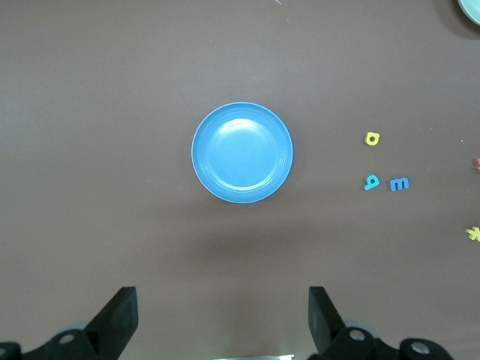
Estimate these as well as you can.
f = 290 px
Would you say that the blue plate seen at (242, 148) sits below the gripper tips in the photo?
No.
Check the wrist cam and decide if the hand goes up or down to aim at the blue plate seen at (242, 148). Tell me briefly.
Should be up.
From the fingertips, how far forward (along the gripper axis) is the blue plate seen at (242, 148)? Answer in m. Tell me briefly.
Close to 0.428 metres.
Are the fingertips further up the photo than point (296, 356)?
Yes.
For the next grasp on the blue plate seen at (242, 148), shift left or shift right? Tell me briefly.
Right, as far as I can tell.
